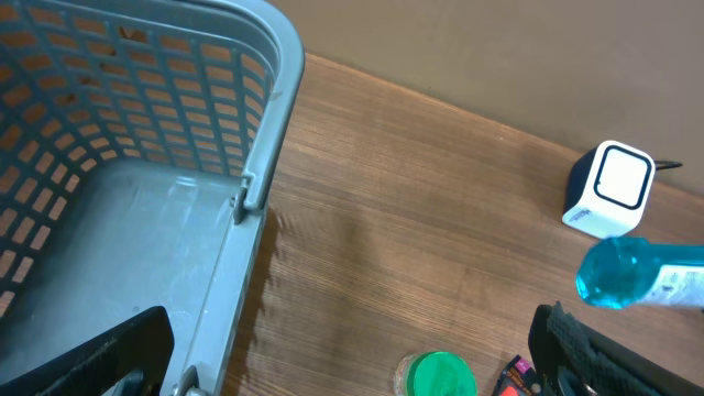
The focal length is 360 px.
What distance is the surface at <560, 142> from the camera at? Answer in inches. 24.7
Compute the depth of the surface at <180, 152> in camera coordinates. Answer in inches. 17.3
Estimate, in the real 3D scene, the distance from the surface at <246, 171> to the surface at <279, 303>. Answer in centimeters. 28.4
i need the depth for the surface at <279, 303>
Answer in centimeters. 44.6
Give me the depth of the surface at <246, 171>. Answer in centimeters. 20.4
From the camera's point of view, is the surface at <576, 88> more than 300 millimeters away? yes
